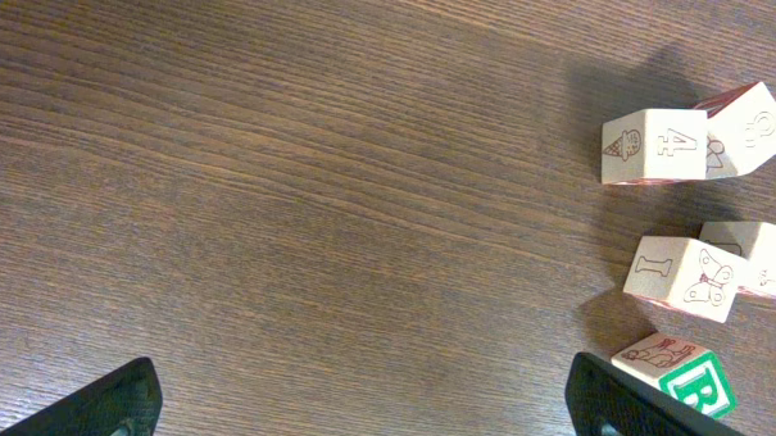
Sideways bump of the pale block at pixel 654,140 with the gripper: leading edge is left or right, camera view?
Right.

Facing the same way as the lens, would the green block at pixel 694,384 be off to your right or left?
Right.

